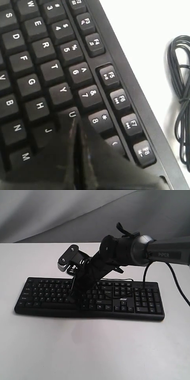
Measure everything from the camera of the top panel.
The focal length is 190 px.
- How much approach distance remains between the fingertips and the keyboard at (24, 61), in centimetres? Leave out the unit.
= 4.2
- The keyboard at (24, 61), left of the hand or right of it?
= left
